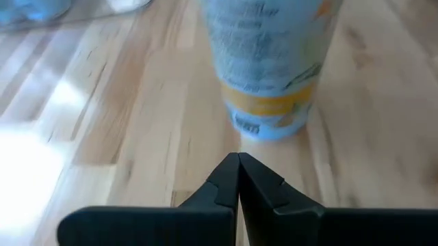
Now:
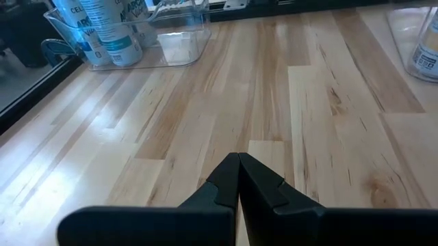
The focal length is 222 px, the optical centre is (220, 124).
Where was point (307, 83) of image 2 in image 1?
hidden
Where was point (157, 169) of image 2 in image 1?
[107, 181]
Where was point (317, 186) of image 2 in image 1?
[353, 185]
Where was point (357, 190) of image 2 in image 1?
[417, 186]
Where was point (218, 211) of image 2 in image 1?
on the gripper
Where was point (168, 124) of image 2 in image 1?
[117, 105]
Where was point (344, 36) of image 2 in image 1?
out of view
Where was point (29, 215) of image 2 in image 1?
out of view
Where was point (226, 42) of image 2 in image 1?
out of view
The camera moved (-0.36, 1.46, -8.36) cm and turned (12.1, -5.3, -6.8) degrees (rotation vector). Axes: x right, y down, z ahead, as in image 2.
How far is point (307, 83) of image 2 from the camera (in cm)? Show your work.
In image 1: hidden, so can't triangulate
Estimated depth ≈ 28.9 cm
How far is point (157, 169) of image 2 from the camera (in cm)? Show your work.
In image 1: (107, 181)
Lens distortion: small
Without the rotation = (107, 181) rotated by (-12.1, 5.3, 6.8) degrees = (116, 217)
Parallax in y = 217 - 169 = 48 px
Pixels from centre = 217 - 124 = 93 px
Depth = (focal length * move down - pixels from centre * move ahead) / parallax = (222 * 1.46 - 93 * (-8.36)) / 48 = (324.12 - (-777.48)) / 48 = 1101.6 / 48 = 22.9 cm
